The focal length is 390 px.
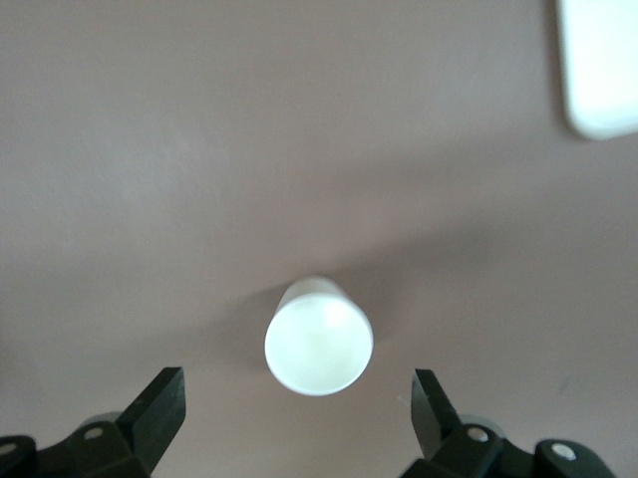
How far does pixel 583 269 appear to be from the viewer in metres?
0.37

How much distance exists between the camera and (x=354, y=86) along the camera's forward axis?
322mm

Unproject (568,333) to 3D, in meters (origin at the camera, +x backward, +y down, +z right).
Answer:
(-0.383, 0.090, 0.246)

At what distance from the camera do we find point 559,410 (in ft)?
1.31

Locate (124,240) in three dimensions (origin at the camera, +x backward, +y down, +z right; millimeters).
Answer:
(-332, -2, -171)

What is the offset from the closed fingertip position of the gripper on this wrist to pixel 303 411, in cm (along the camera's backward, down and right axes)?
(-21.3, 10.3, -0.8)

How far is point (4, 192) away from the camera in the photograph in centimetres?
31.6

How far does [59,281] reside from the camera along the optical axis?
33.4cm

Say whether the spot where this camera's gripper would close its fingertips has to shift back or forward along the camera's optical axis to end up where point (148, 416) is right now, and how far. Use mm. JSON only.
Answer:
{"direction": "back", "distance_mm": 44}

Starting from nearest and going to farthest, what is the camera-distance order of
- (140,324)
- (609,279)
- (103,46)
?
(103,46) < (140,324) < (609,279)

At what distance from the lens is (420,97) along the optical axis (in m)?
0.33

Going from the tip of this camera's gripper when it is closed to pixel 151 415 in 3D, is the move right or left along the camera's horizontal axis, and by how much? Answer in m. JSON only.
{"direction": "left", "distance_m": 0.044}

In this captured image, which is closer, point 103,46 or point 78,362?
point 103,46

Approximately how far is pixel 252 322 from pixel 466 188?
22.8 cm

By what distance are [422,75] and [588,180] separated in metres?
0.18

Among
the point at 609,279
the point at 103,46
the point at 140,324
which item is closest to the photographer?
the point at 103,46

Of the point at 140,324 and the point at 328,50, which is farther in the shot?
the point at 140,324

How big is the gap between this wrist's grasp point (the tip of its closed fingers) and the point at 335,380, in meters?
0.12

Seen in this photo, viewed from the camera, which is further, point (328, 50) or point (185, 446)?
point (185, 446)

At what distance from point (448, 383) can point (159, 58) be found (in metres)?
0.39

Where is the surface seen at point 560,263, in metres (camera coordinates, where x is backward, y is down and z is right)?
(-0.367, 0.019, 0.228)

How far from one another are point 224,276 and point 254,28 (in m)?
0.21

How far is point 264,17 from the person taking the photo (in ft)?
1.00

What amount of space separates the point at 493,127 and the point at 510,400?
0.27 metres

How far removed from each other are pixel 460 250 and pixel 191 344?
0.26 metres

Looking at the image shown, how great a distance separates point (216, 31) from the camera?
0.30 m

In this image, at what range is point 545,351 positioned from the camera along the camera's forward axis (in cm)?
38.4
